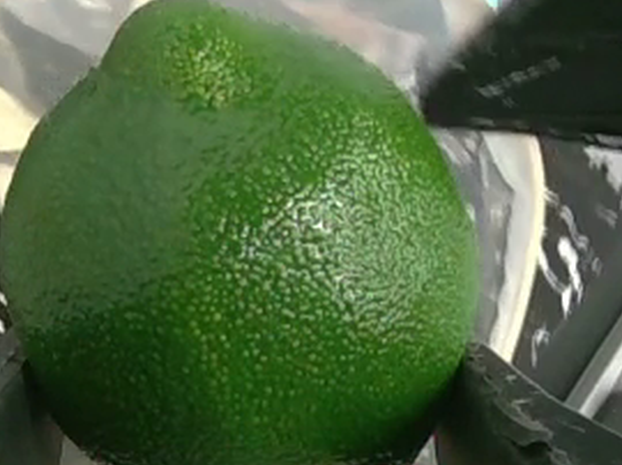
Relative to the camera, is the spot at (325, 390) nearer than the spot at (74, 450)? Answer in JSON.

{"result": true}

What's the 3D distance the spot at (74, 450) to the spot at (162, 415)? Answer in centimeters. Answer in JSON.

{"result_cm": 31.2}

distance from the spot at (302, 139) to the spot at (256, 183)? Answer in centimeters. Answer in JSON.

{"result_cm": 0.8}

Guess how far the spot at (162, 415) is from the lens. Answer in centimeters. Answer in JSON.

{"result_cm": 10.5}

Estimate the distance between the camera and the spot at (339, 65). Answer in centimeters. Answer in JSON.

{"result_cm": 11.6}

At what distance from the camera does the spot at (256, 183) appear? Answer in centimeters. Answer in JSON.

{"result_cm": 10.2}

How far is the spot at (339, 65) to the spot at (325, 390)? Answer in centimeters. Answer in JSON.

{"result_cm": 4.1}

